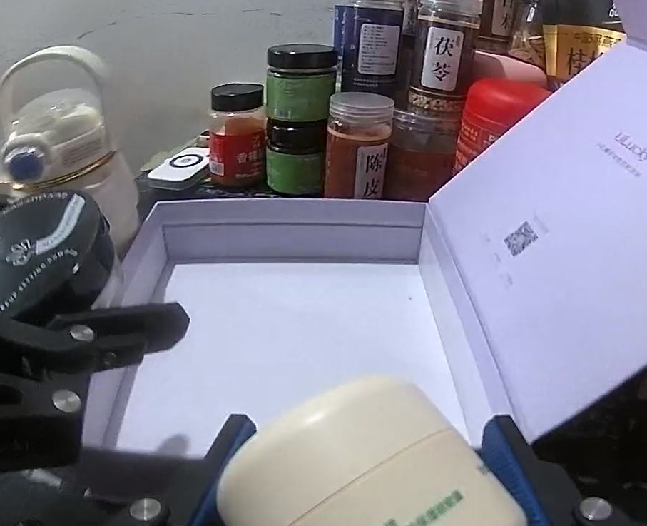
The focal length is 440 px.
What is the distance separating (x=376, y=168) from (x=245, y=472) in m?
0.358

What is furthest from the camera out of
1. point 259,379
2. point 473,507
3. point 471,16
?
point 471,16

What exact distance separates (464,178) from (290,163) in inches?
7.78

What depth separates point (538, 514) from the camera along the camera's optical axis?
6.5 cm

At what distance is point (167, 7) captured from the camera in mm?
529

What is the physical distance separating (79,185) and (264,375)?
171 mm

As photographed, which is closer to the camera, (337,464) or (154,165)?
(337,464)

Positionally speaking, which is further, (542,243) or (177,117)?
(177,117)

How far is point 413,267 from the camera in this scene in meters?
0.365

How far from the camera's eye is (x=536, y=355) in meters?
0.187

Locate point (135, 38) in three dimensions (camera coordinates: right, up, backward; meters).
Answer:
(-0.291, 0.345, -0.564)

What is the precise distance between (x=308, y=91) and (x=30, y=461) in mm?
401

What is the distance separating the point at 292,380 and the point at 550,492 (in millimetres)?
210

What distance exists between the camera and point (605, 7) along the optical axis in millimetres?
272

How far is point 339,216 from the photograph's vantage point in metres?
0.353

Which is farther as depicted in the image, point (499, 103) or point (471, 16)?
point (471, 16)

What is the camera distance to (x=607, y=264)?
0.180 meters

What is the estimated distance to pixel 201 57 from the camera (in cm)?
55.8

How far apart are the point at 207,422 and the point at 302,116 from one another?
308 millimetres

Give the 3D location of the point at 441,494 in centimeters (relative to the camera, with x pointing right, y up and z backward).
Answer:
(1.9, -3.8, -6.4)

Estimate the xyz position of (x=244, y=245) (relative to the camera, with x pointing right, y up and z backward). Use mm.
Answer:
(-66, 15, -364)

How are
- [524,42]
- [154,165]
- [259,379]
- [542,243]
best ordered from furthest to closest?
[154,165] > [524,42] > [259,379] > [542,243]

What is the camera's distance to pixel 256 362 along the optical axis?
0.279 m
